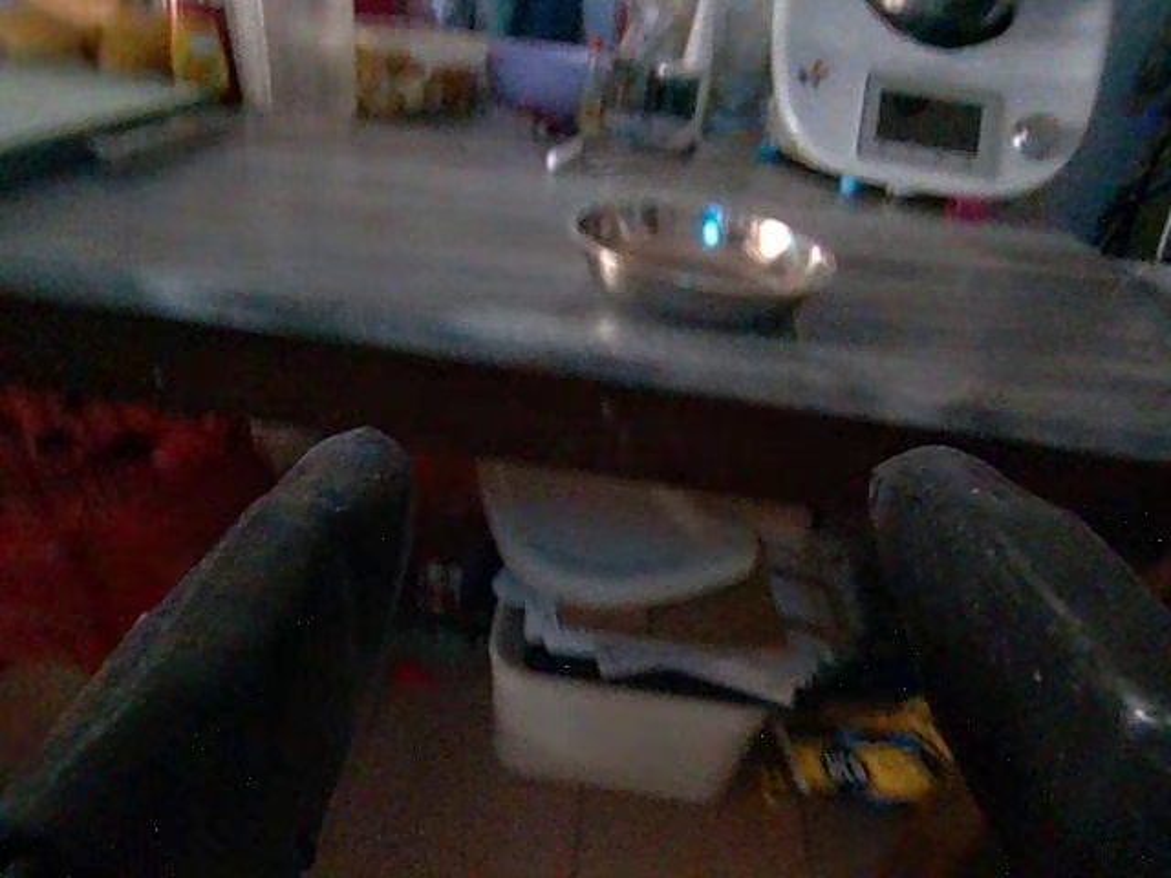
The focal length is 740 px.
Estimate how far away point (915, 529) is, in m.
0.088
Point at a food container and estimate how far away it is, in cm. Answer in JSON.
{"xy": [416, 72], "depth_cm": 66.5}
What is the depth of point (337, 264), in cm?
38.0
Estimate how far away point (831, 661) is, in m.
0.818
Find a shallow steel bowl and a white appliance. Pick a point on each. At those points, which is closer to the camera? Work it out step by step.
Shallow steel bowl: pixel (709, 264), depth ≈ 41.8 cm
White appliance: pixel (891, 110), depth ≈ 64.7 cm
Comparison: 41.8 < 64.7
Closer to the camera: shallow steel bowl
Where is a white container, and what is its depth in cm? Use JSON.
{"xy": [599, 750], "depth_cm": 87.5}
